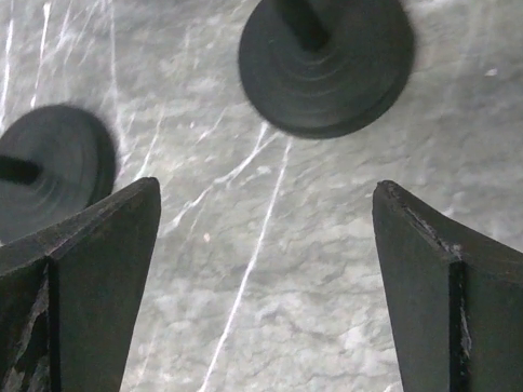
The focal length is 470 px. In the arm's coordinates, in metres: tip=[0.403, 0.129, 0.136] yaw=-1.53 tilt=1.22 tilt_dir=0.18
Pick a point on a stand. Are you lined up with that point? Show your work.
Stand: pixel (325, 45)
Going straight down, the gripper lands at: (358, 231)
Error right in the image ≈ -0.009 m
Error up in the image ≈ 0.104 m
Image right, in the arm's axes = (cos(yaw), sin(yaw)) = (cos(-1.53), sin(-1.53)) = (0.041, -0.999)
Image up, in the arm's axes = (-sin(yaw), cos(yaw)) = (0.999, 0.041)
Move = error right × image right + error up × image up = -0.009 × (0.041, -0.999) + 0.104 × (0.999, 0.041) = (0.104, 0.013) m
New position = tip + move = (0.403, 0.129) + (0.104, 0.013) = (0.507, 0.142) m
Distance to move = √(0.104² + 0.013²) = 0.105 m
Lined up (within 0.02 m)? 0.105 ≥ 0.02, so no
